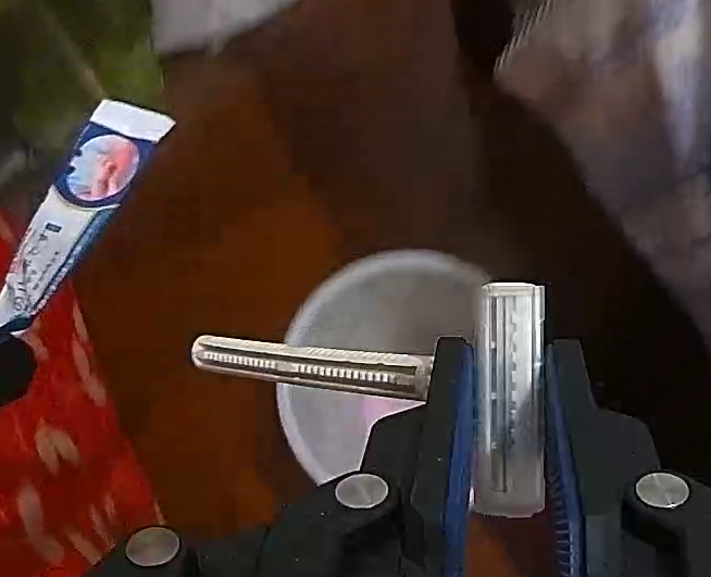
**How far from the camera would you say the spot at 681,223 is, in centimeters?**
Around 27.1 cm.

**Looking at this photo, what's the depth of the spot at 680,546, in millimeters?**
Around 64 mm.

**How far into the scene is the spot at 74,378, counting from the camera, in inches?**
Around 25.9 in.

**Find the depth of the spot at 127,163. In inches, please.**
Around 7.6 in.

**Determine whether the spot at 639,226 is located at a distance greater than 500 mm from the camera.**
Nope.

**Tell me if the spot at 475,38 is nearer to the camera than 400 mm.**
Nope.

